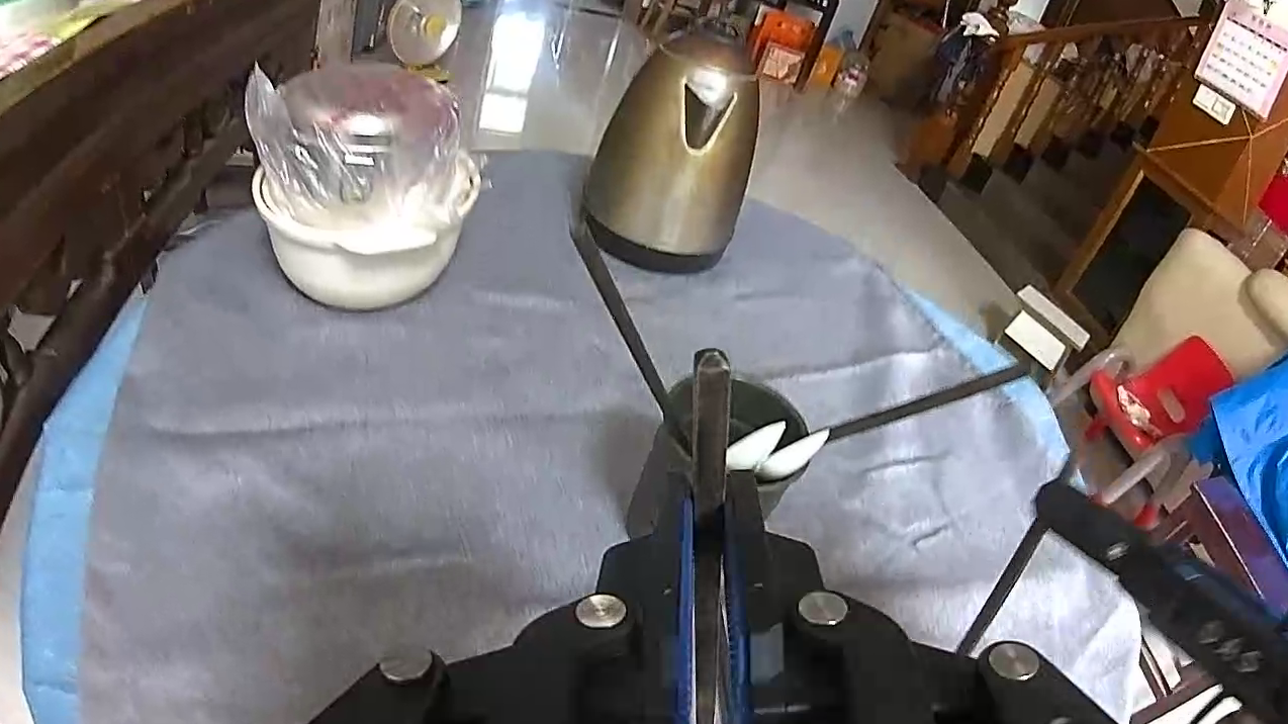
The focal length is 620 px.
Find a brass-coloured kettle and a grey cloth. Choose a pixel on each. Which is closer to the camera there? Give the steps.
Brass-coloured kettle: at (666, 181), depth ≈ 53.0 cm
Grey cloth: at (324, 491), depth ≈ 30.0 cm
Depths: 30.0 < 53.0
Closer to the camera: grey cloth
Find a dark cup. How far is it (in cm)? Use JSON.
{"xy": [756, 404], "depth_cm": 33.9}
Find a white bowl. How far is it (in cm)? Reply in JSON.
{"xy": [341, 268], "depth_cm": 37.5}
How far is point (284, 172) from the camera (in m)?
0.34
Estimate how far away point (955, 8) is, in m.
4.48
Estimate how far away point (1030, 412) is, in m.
0.57
